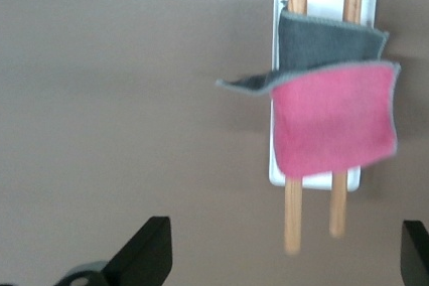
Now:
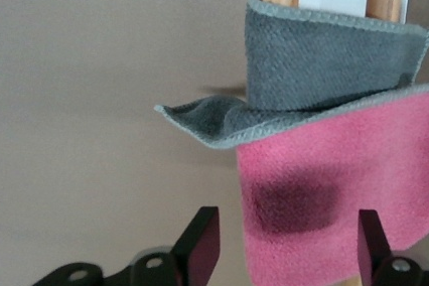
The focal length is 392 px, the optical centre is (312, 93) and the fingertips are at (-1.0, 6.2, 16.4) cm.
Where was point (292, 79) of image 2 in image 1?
[304, 51]
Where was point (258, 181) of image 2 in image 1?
[285, 105]
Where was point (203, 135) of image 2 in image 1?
[252, 89]
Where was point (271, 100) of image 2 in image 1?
[293, 61]
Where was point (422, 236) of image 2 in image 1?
[380, 155]
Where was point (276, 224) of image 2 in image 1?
[294, 130]
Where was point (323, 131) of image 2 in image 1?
[319, 79]
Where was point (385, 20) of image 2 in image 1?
[352, 23]
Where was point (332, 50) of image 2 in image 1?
[324, 37]
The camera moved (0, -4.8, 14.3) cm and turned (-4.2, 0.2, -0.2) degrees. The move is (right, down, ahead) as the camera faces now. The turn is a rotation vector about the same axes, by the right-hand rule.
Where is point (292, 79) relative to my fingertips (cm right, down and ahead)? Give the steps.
Match in image 1: (304, 51)
Lens distortion: small
With the camera's turn undone = (304, 51) rotated by (4.2, -0.2, 0.2) degrees = (303, 22)
Disparity in y = 22 - 79 = -57 px
Pixels from centre = 22 - 93 = -71 px
Depth = (focal length × move down - pixels from centre × move ahead) / disparity = (392 × (-4.8) - (-71) × 14.3) / (-57) = (-1881.6 - (-1015.3)) / (-57) = -866.3 / (-57) = 15.2 cm
Right of the camera = (x - centre x) × depth / focal length = (292 - 312) × 15.2 / 392 = -0.8 cm
Down from the camera = (y - centre y) × depth / focal length = (79 - 93) × 15.2 / 392 = -0.5 cm
Offset = (right, down, depth) - fingertips = (-0.8, -0.5, 15.2) - (-1.0, 6.2, 16.4) = (0.2, -6.7, -1.2) cm
Would the fingertips close on that exact spot? no
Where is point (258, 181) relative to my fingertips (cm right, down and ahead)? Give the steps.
Match in image 1: (285, 105)
Lens distortion: small
With the camera's turn undone = (285, 105) rotated by (4.2, -0.2, 0.2) degrees = (284, 76)
Disparity in y = 76 - 181 = -105 px
Pixels from centre = 76 - 93 = -17 px
Depth = (focal length × move down - pixels from centre × move ahead) / disparity = (392 × (-4.8) - (-17) × 14.3) / (-105) = (-1881.6 - (-243.1)) / (-105) = -1638.5 / (-105) = 15.6 cm
Right of the camera = (x - centre x) × depth / focal length = (258 - 312) × 15.6 / 392 = -2.1 cm
Down from the camera = (y - centre y) × depth / focal length = (181 - 93) × 15.6 / 392 = 3.5 cm
Offset = (right, down, depth) - fingertips = (-2.1, 3.5, 15.6) - (-1.0, 6.2, 16.4) = (-1.1, -2.7, -0.8) cm
Would the fingertips close on that exact spot? no
